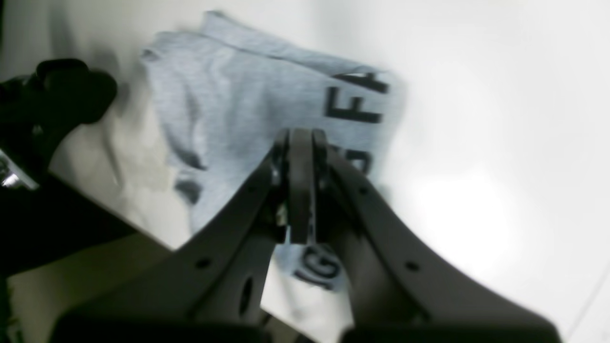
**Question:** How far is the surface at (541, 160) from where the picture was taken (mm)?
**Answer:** 179mm

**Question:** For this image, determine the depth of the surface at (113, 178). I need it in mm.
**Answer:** 355mm

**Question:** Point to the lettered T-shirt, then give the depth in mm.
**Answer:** (247, 105), 257mm

